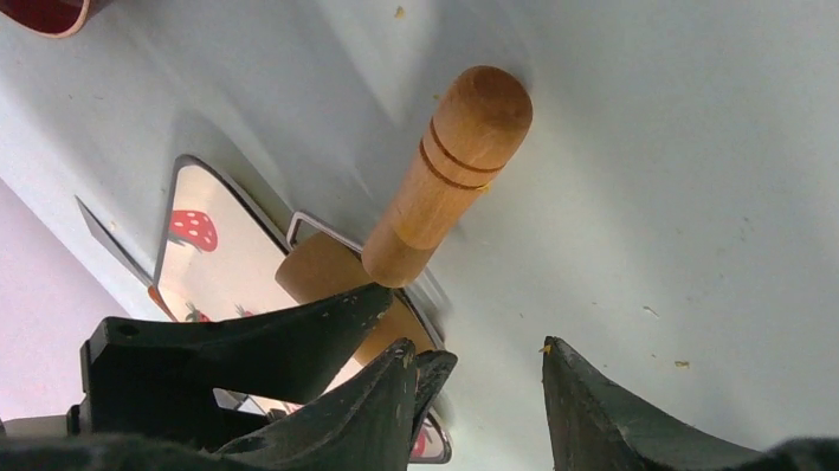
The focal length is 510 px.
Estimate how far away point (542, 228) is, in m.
0.196
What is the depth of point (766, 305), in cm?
16.0
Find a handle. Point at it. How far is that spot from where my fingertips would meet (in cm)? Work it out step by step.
Where the fingertips would meet: pixel (479, 345), depth ≈ 14.9 cm
Handle: pixel (478, 127), depth ≈ 15.1 cm
Ahead = object depth - fingertip depth = 15.1 - 14.9 = 0.2 cm
Right of the fingertips ≈ 0.0 cm
Down from the fingertips ≈ -6.4 cm
Distance = sqrt(ahead^2 + right^2 + down^2) = sqrt(0.2^2 + 0.0^2 + (-6.4)^2) = 6.4 cm
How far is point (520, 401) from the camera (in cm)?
28.2
